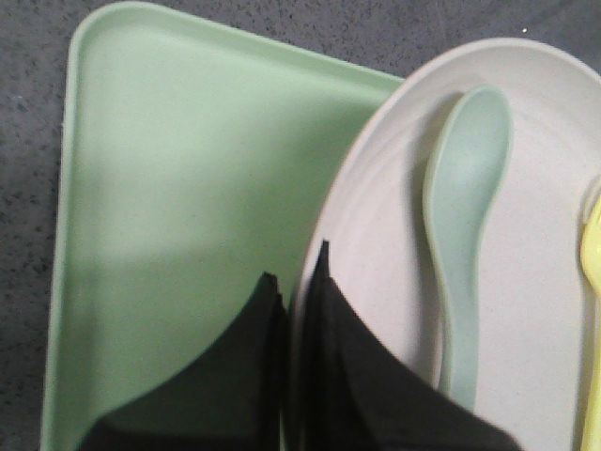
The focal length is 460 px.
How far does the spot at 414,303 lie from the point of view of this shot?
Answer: Approximately 16.6 cm.
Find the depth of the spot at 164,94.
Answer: Maybe 20.8 cm.
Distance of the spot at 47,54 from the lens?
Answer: I'd estimate 18.7 cm.
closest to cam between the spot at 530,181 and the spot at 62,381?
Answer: Looks like the spot at 62,381.
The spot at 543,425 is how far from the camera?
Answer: Depth: 19.3 cm.
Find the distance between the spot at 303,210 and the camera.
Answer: Its depth is about 22.9 cm.
